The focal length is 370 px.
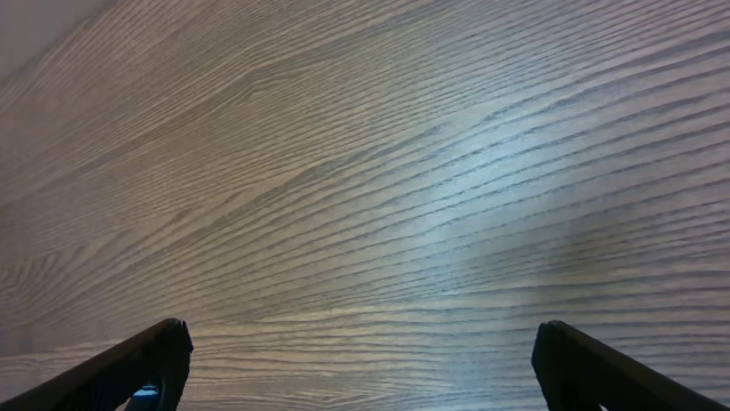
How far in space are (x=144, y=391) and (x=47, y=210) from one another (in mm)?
540

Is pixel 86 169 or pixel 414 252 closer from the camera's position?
pixel 414 252

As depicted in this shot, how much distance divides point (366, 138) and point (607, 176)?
0.540 feet

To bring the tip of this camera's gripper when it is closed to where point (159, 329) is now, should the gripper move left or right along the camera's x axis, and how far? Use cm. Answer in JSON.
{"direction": "left", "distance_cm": 4.6}

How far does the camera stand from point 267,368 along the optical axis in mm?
338

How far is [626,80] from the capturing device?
0.724 feet

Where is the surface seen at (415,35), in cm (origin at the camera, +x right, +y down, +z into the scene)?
(4.0, -12.4, 27.2)

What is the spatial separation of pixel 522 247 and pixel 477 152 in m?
0.071

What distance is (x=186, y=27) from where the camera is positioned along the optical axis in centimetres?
36.6

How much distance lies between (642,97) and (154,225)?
1.429ft

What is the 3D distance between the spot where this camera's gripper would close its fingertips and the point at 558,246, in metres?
0.192

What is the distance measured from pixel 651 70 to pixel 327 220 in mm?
238

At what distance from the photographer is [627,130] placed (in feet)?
0.725

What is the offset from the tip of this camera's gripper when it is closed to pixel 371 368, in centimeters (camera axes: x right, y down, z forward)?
(0.8, 9.6, 20.0)

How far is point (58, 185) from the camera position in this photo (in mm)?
466

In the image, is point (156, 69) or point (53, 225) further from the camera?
point (53, 225)

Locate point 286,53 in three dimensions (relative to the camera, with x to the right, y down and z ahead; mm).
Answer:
(-64, -130, 318)

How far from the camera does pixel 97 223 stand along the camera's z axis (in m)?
0.435

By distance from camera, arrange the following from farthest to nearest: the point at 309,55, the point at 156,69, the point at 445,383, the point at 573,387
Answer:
the point at 156,69 → the point at 309,55 → the point at 445,383 → the point at 573,387

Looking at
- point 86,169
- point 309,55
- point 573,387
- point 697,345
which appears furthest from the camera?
point 86,169

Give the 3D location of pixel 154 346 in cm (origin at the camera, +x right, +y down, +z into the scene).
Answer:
(-4.5, 3.1, 7.9)

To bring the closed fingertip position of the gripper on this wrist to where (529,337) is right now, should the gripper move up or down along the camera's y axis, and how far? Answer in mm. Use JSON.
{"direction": "down", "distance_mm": 55}

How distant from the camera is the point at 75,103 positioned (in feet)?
1.461

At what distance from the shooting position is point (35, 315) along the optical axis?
497 mm

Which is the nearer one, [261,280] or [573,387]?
[573,387]

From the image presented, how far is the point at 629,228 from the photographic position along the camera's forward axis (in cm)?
22.2

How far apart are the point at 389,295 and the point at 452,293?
0.159ft
